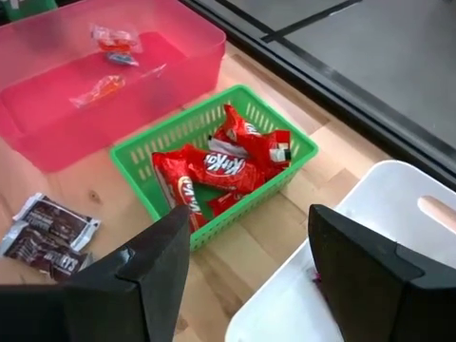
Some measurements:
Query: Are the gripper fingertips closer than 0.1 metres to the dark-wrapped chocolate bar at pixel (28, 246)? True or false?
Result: false
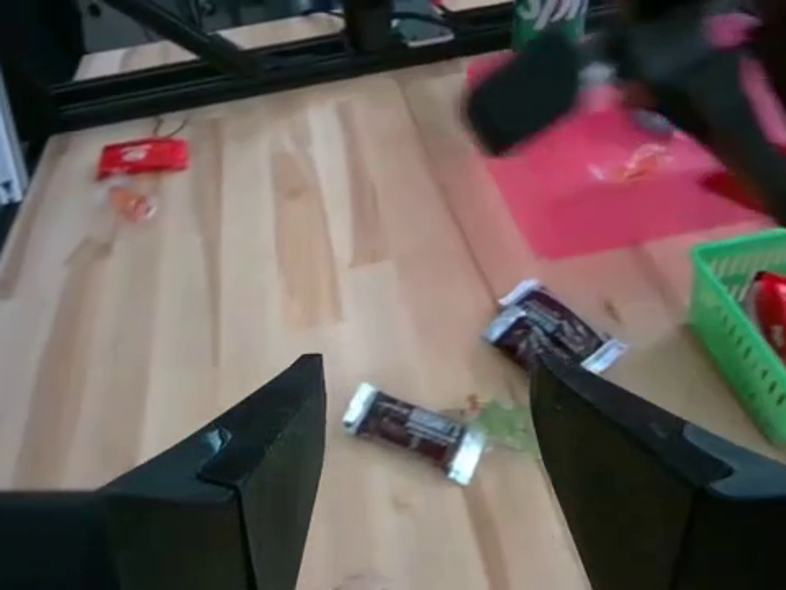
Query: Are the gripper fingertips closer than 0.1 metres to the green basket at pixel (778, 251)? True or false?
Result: false
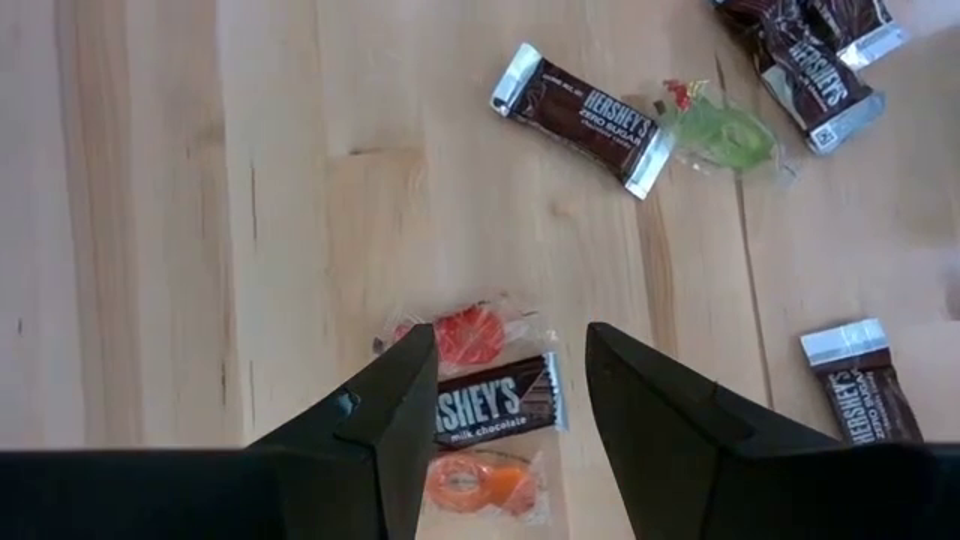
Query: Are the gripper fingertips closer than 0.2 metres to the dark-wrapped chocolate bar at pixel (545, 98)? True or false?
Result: true
